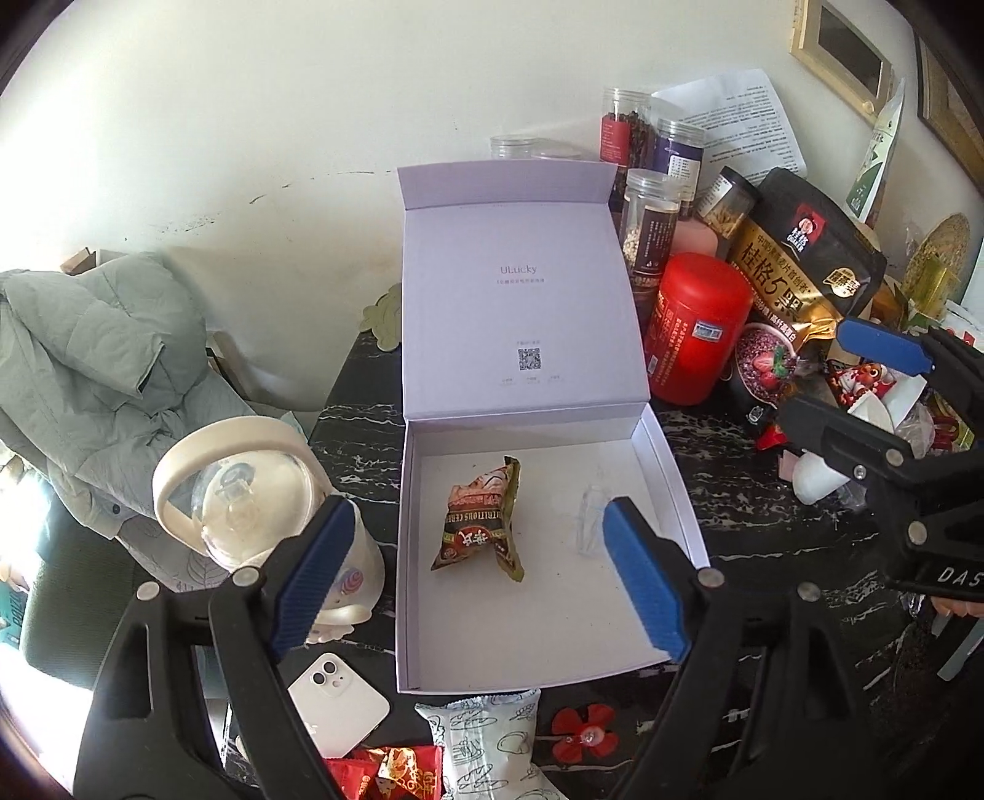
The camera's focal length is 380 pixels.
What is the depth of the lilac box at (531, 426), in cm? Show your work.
Actual size ≈ 23.0 cm
Edge pixels: (406, 426), (659, 426)
Size in the image = 659 − 406 = 253 px
Distance = focal length × actual size / size in the image = 380 × 23.0 / 253 = 34.5 cm
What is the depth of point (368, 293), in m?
0.616
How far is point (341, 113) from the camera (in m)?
0.389
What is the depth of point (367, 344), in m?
0.496
